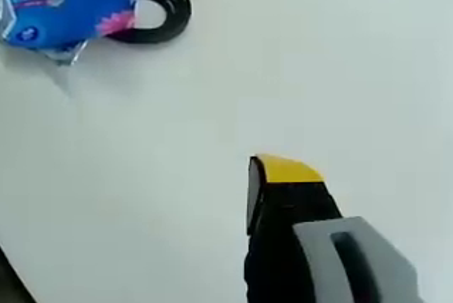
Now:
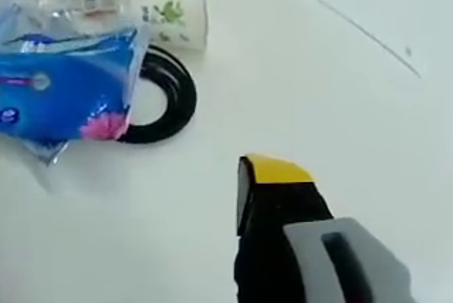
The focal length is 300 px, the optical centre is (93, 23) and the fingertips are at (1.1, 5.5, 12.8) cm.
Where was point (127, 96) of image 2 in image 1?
out of view
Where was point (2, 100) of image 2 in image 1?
[21, 21]
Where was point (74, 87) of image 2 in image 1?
out of view
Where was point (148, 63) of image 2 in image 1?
out of view
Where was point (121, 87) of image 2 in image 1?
out of view
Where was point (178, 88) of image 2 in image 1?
[174, 2]
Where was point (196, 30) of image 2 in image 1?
out of view
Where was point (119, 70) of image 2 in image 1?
out of view
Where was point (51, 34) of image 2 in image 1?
out of view
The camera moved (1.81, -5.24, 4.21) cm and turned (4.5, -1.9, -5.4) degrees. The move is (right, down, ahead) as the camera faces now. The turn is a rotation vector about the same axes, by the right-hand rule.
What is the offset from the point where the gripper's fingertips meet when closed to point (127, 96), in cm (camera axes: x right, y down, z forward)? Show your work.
Match in image 1: out of view, so can't triangulate
Depth ≈ 20.7 cm
Right of the camera ≈ 2.4 cm
Down from the camera ≈ 5.2 cm
From the fingertips = (right, down, depth) − fingertips = (2.4, 5.2, 20.7) − (1.1, 5.5, 12.8) = (1.3, -0.3, 7.9) cm
Is that point where the fingertips would close? no
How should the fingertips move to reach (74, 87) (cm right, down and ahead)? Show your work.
Match in image 1: out of view, so can't triangulate
Depth ≈ 23.2 cm
Right of the camera = (x − centre x) × depth ÷ focal length = (74 − 93) × 23.2 ÷ 300 = -1.5 cm
Down from the camera = (y − centre y) × depth ÷ focal length = (87 − 23) × 23.2 ÷ 300 = 4.9 cm
From the fingertips = (right, down, depth) − fingertips = (-1.5, 4.9, 23.2) − (1.1, 5.5, 12.8) = (-2.6, -0.6, 10.4) cm
Is that point where the fingertips would close? no
